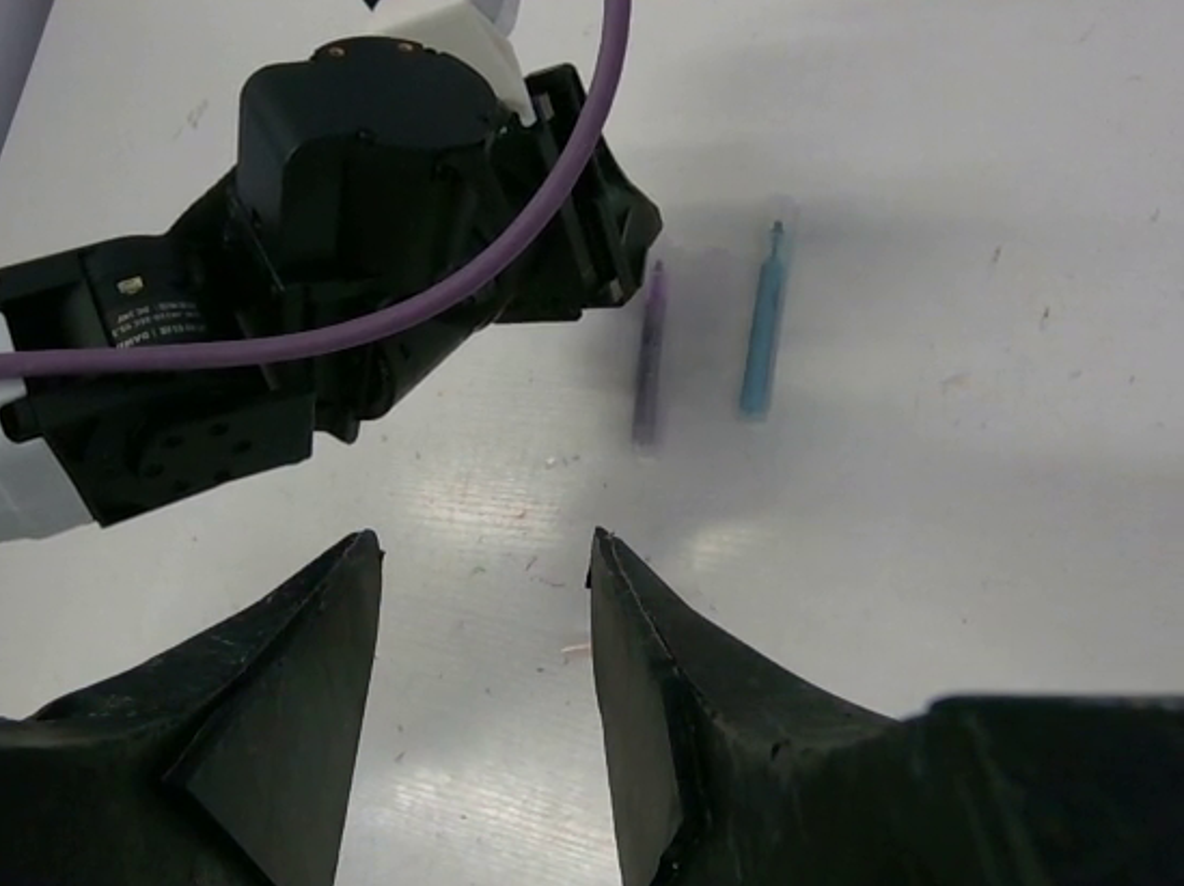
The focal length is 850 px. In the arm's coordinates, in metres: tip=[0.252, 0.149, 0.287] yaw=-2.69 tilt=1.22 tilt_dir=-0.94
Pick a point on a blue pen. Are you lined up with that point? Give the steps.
Blue pen: pixel (755, 402)
Spot straight below the gripper: (771, 653)
Gap right in the image ~ 0.003 m
Gap up in the image ~ 0.121 m
Image right, in the arm's axes = (cos(yaw), sin(yaw)) = (cos(-2.69), sin(-2.69)) = (-0.900, -0.436)
Image up, in the arm's axes = (-sin(yaw), cos(yaw)) = (0.436, -0.900)
Move = gap right * image right + gap up * image up = 0.003 * (-0.900, -0.436) + 0.121 * (0.436, -0.900) = (0.050, -0.110) m
Target = tip + move = (0.252, 0.149) + (0.050, -0.110) = (0.302, 0.039) m
Distance to move = sqrt(0.050**2 + (-0.110)**2) = 0.121 m
Lined up (within 0.02 m)? 0.121 >= 0.02, so no
